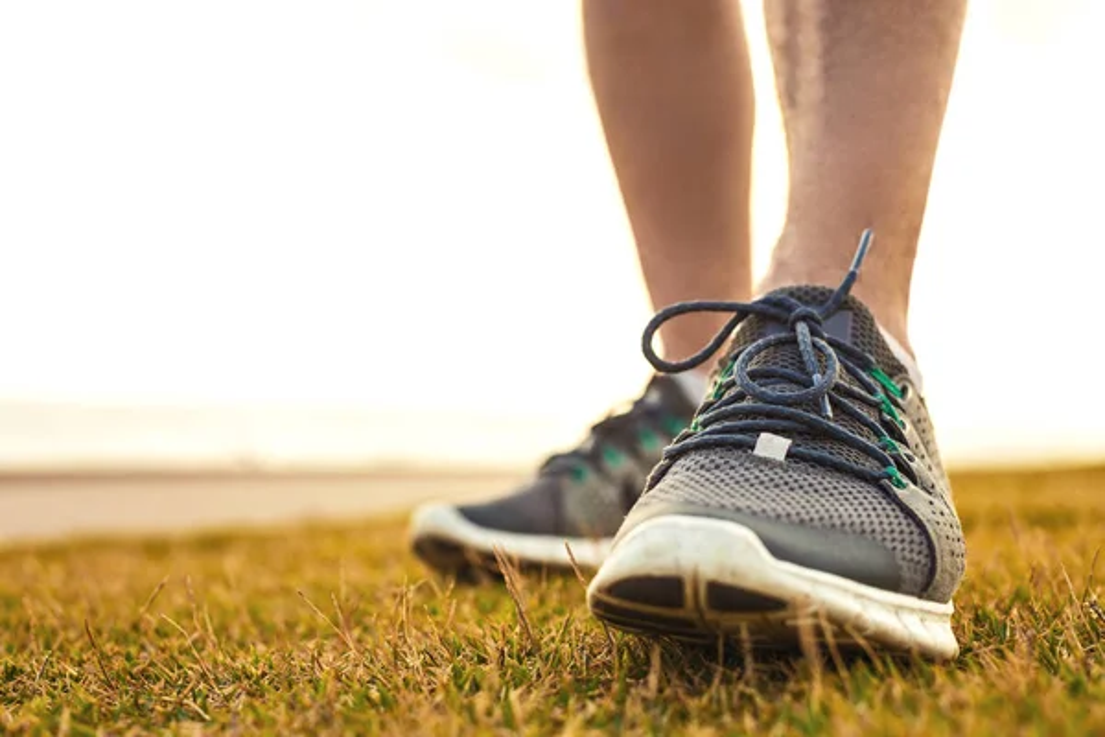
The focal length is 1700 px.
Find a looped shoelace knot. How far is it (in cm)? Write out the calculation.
Location: (790, 387)
Edges: (643, 336), (901, 424)
Size in pixels = √((901 - 643)² + (424 - 336)²) = 273 px
Real size ≈ 9.1 cm
Depth = focal length · real size / size in pixels = 1700 · 9.1 / 273 = 56.7 cm
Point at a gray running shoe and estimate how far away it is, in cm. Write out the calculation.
Location: (794, 491)
Edges: (743, 638), (868, 233)
Size in pixels = √((868 - 743)² + (638 - 233)²) = 424 px
Real size ≈ 13.4 cm
Depth = focal length · real size / size in pixels = 1700 · 13.4 / 424 = 53.7 cm
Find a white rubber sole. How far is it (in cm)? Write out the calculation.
Location: (750, 594)
Edges: (603, 564), (953, 634)
Size in pixels = √((953 - 603)² + (634 - 564)²) = 357 px
Real size ≈ 10.4 cm
Depth = focal length · real size / size in pixels = 1700 · 10.4 / 357 = 49.5 cm
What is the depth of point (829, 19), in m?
0.60
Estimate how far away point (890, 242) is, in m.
0.61
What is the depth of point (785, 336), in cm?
58.4
